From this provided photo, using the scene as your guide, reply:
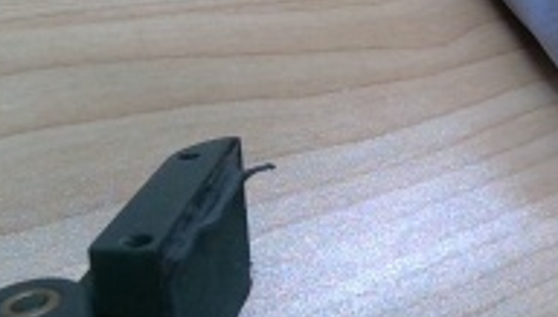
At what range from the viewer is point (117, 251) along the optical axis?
7.1cm

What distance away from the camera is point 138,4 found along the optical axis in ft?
0.486

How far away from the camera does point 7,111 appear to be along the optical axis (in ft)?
0.415

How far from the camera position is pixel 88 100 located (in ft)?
0.431

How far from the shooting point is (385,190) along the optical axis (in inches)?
5.24

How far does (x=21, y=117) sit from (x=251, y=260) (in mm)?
51

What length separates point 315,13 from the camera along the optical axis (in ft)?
0.519

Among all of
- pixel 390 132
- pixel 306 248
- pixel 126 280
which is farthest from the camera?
pixel 390 132

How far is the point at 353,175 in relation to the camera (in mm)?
133

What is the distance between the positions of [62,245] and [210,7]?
6.6 centimetres

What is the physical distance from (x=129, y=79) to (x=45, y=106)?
0.017m

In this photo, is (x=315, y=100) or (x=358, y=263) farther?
(x=315, y=100)

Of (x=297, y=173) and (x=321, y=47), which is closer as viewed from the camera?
(x=297, y=173)

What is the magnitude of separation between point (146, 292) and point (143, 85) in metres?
0.072

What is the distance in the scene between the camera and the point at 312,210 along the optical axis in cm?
12.7

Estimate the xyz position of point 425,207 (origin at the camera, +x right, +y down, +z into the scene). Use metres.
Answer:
(0.032, 0.011, 0.132)

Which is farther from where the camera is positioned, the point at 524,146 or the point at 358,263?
the point at 524,146

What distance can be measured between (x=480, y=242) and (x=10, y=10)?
108mm

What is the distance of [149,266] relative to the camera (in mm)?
70

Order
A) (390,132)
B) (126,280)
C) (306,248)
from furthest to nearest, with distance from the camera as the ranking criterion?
(390,132) > (306,248) > (126,280)

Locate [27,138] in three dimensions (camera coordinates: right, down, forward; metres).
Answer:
(-0.045, -0.003, 0.124)

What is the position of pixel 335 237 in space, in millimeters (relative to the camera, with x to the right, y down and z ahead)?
(12, 16, 124)

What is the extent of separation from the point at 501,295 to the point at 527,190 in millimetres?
30
